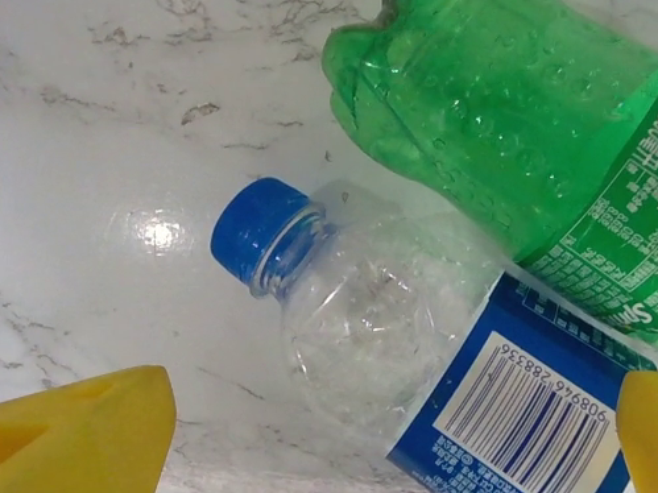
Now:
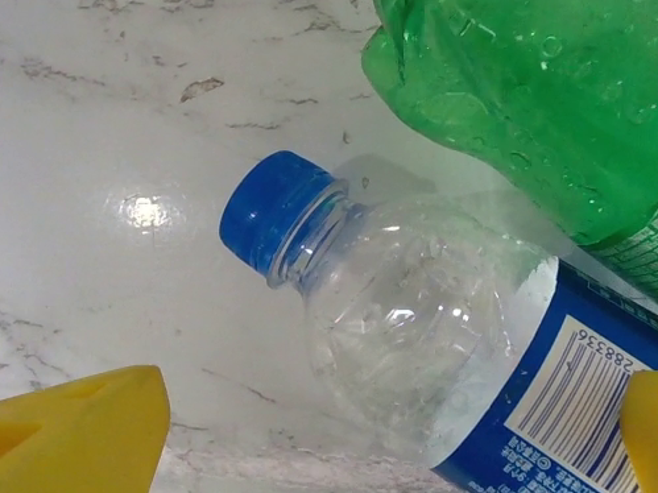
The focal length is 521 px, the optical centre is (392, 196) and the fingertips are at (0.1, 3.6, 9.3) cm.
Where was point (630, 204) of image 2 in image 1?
[532, 235]
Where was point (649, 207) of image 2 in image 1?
[545, 239]
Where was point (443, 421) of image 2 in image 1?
[387, 419]
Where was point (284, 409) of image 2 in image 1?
[270, 405]
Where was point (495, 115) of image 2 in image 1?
[428, 157]
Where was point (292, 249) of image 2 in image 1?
[270, 264]
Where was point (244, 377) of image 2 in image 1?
[235, 376]
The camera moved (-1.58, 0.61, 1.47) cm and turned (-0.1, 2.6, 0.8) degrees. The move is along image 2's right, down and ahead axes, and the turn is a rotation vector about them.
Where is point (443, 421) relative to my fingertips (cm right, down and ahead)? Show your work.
Same point in image 1: (387, 419)
Lens distortion: small
Without the rotation = (387, 419) rotated by (0.1, -2.6, -0.8) degrees = (366, 418)
Parallax in x = 366 - 443 = -77 px
Pixels from centre = 366 - 392 = -26 px
Depth = (focal length * move right - pixels from centre * move ahead) / parallax = (521 * (-1.58) - (-26) * 1.47) / (-77) = (-823.18 - (-38.22)) / (-77) = -784.96 / (-77) = 10.2 cm
Right of the camera = (x - centre x) * depth / focal length = (443 - 392) * 10.2 / 521 = 1.0 cm
Down from the camera = (y - centre y) * depth / focal length = (421 - 196) * 10.2 / 521 = 4.4 cm
From the fingertips = (right, down, depth) - fingertips = (1.0, 4.4, 10.2) - (0.1, 3.6, 9.3) = (0.9, 0.8, 0.9) cm
Between the fingers? maybe
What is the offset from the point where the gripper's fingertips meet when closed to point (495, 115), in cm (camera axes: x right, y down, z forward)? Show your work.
Same point in image 1: (428, 157)
Lens distortion: small
Without the rotation = (428, 157) rotated by (0.1, -2.6, -0.8) degrees = (404, 156)
Parallax in x = 404 - 495 = -91 px
Pixels from centre = 404 - 392 = 12 px
Depth = (focal length * move right - pixels from centre * move ahead) / parallax = (521 * (-1.58) - 12 * 1.47) / (-91) = (-823.18 - 17.64) / (-91) = -840.82 / (-91) = 9.2 cm
Right of the camera = (x - centre x) * depth / focal length = (495 - 392) * 9.2 / 521 = 1.8 cm
Down from the camera = (y - centre y) * depth / focal length = (115 - 196) * 9.2 / 521 = -1.4 cm
From the fingertips = (right, down, depth) - fingertips = (1.8, -1.4, 9.2) - (0.1, 3.6, 9.3) = (1.7, -5.0, -0.1) cm
Between the fingers? no
